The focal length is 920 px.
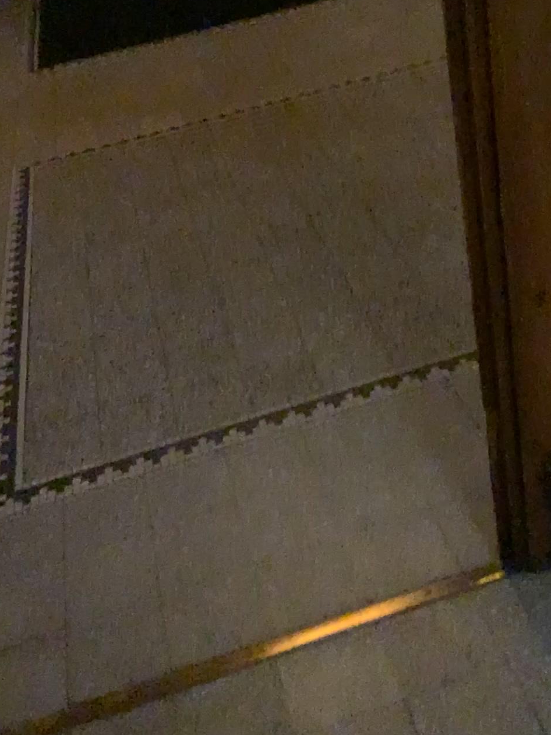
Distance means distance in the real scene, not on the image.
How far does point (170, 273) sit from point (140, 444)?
34.0 inches

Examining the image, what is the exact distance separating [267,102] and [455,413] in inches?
97.9

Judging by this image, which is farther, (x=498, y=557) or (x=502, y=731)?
(x=498, y=557)

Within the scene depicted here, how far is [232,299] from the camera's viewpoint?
2902 millimetres

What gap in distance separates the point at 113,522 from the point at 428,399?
2.68ft

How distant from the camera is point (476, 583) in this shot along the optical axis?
1845mm

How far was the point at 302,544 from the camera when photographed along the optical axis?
6.68ft

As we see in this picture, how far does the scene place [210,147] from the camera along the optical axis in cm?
400

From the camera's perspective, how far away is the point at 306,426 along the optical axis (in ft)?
7.75

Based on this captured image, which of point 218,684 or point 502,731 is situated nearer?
point 502,731

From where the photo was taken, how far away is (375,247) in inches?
118

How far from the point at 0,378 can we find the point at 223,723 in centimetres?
144

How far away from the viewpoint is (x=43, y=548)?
219 centimetres

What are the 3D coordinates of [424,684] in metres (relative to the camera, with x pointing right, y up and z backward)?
(0.27, -0.56, -1.70)

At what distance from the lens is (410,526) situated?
2.00m

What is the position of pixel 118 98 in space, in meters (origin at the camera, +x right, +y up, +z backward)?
(-0.83, 1.41, -4.81)

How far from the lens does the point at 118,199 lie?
3.72 meters

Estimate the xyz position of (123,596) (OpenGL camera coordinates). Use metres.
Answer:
(-0.32, -0.48, -2.02)

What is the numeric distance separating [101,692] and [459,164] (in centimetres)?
120

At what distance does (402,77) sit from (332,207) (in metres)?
1.27
